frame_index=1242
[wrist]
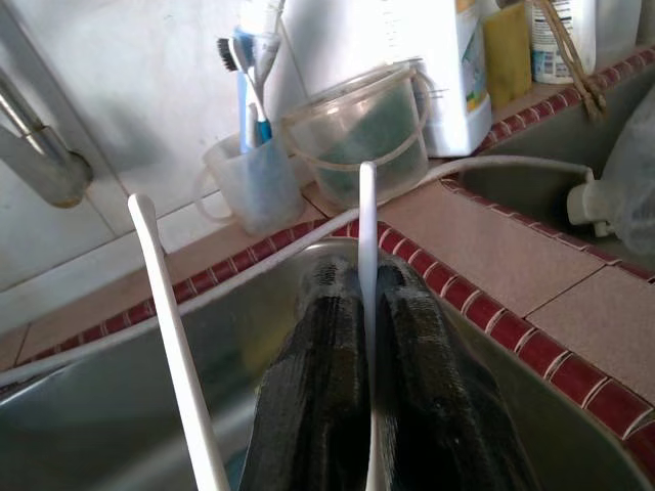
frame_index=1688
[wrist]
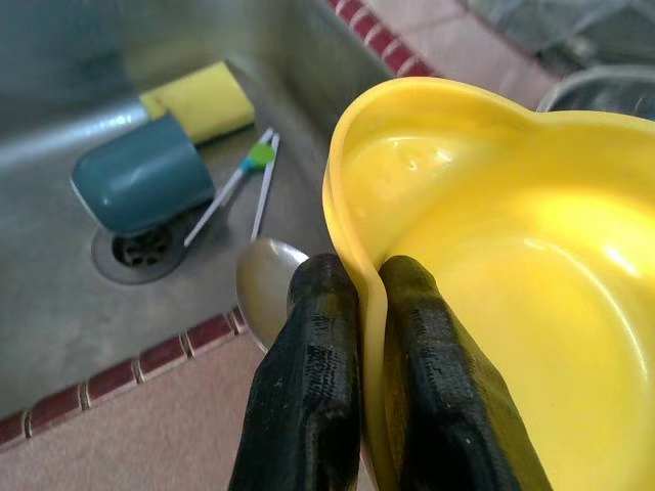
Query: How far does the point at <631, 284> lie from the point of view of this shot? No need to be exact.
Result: 13 cm.
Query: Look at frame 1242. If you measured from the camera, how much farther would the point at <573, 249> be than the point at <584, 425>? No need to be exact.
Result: Around 7 cm deeper.
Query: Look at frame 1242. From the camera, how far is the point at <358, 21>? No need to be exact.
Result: That's 39 cm.
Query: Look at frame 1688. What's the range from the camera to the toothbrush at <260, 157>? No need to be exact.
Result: About 40 cm.
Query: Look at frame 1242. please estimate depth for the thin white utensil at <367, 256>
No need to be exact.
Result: Around 9 cm.
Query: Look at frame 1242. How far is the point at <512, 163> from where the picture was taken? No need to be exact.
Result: Somewhere near 39 cm.
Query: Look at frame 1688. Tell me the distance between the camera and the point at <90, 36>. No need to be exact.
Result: Looks like 34 cm.
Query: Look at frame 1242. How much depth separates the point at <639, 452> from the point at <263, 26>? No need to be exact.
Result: Just about 13 cm.
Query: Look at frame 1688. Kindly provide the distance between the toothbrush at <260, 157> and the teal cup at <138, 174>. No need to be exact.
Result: Close to 12 cm.
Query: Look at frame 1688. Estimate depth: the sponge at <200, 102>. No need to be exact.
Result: Its depth is about 40 cm.
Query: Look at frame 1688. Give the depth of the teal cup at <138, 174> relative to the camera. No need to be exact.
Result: About 31 cm.
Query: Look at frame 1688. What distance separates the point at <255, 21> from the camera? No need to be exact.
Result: 38 cm or so.
